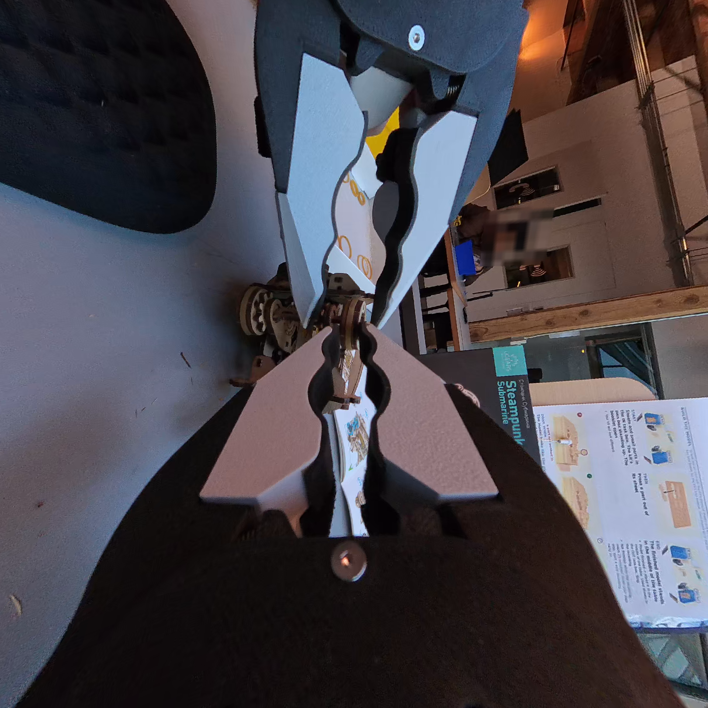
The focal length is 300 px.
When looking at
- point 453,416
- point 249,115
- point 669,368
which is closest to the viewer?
point 453,416

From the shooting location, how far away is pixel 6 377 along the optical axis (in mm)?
96

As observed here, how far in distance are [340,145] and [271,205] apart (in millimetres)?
140

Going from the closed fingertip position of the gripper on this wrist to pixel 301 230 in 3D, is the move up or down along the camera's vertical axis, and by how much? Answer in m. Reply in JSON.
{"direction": "up", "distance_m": 0.037}

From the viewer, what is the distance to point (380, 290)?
160 millimetres

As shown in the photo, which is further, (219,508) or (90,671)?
(219,508)

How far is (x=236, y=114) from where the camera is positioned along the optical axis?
20.9 centimetres

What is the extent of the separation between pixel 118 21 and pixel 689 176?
18.349 ft

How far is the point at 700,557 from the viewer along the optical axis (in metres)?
0.400

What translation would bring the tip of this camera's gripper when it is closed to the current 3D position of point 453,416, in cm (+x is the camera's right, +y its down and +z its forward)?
(3.0, 3.1, -6.9)

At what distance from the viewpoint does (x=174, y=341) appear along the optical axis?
0.483ft

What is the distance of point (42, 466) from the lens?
3.95 inches

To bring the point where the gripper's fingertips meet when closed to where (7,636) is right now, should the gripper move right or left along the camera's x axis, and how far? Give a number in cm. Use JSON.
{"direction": "left", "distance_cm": 10.2}

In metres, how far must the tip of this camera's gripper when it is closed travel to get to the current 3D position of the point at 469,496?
0.103

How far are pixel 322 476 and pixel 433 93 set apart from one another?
0.452ft

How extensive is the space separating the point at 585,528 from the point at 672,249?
4.926 metres

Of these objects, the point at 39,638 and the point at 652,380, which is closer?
the point at 39,638

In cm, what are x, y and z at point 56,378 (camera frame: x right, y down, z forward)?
(-10.7, 0.9, 10.6)

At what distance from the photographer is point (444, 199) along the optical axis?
0.438ft

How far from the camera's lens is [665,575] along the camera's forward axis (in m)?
0.401

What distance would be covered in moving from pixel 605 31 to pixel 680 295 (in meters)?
5.387

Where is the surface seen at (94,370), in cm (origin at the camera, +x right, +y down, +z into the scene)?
(-10.2, 0.6, 11.7)

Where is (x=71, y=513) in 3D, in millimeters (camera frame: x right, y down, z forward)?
(-100, 57, 105)

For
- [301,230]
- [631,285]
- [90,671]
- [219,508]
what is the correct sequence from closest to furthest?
[90,671], [219,508], [301,230], [631,285]

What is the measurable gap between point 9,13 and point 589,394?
23.78 inches

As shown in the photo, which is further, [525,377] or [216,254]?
[525,377]

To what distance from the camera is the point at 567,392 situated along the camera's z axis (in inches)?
17.68
